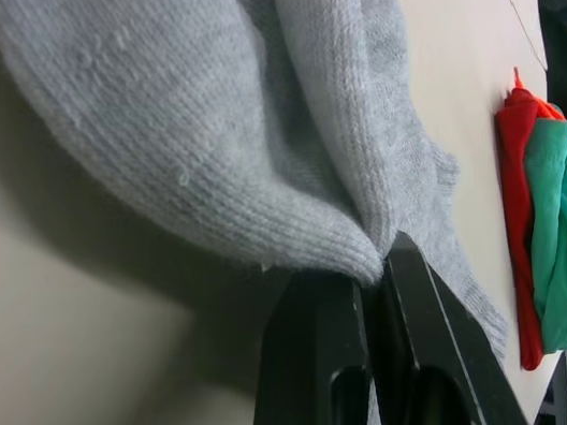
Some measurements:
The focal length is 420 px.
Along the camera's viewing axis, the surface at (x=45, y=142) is 0.06 m out.
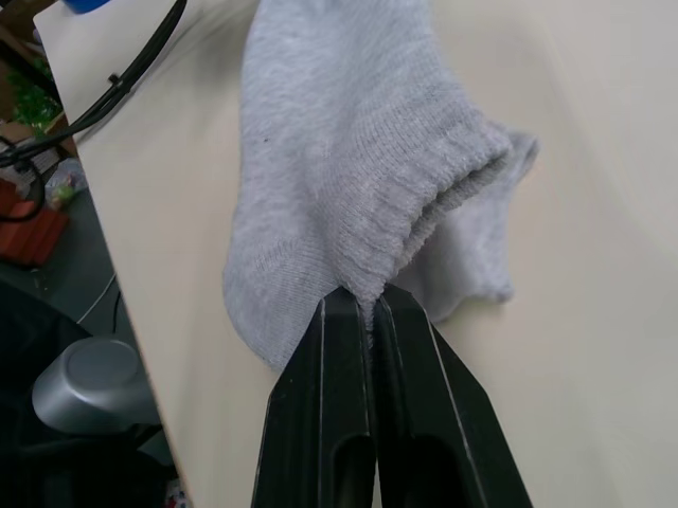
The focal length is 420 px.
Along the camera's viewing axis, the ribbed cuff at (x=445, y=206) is 0.08 m out.
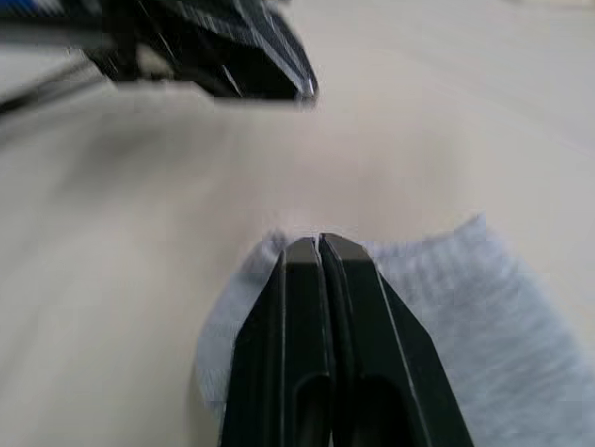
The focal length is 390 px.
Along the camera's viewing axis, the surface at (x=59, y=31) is 0.13 m out.
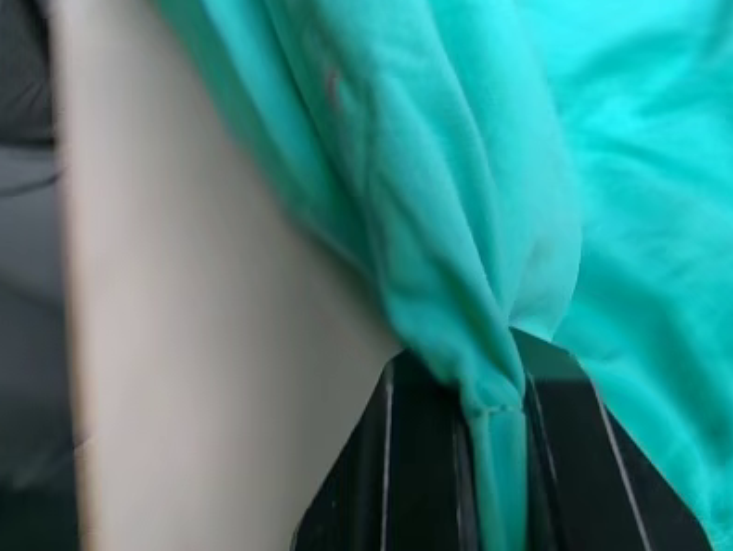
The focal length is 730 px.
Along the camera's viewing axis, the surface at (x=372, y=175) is 0.08 m out.
